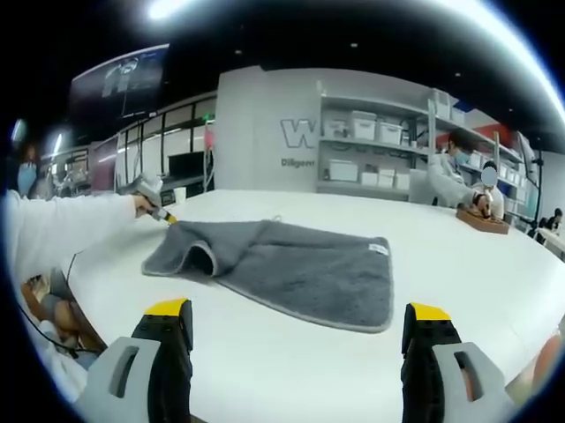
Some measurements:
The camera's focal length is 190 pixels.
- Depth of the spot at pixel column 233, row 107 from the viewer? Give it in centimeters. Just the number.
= 244.3
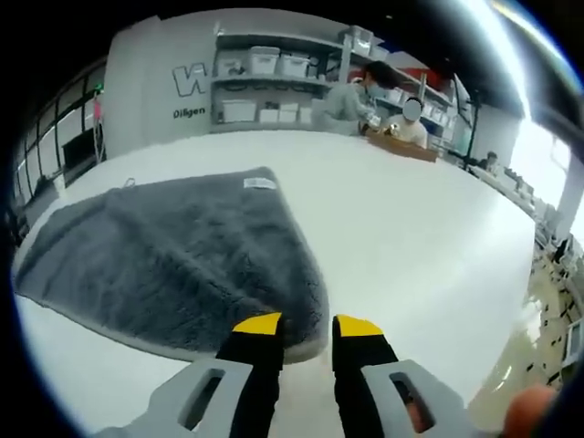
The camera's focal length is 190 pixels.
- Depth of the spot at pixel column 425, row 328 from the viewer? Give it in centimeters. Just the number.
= 12.5
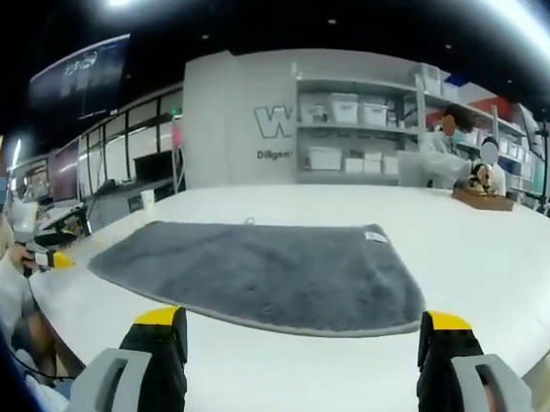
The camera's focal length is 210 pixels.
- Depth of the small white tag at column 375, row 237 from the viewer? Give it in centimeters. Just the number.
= 41.5
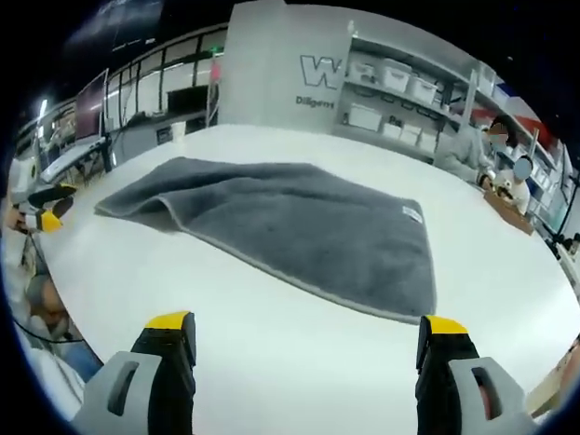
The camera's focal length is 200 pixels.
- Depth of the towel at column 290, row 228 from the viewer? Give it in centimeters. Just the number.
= 28.9
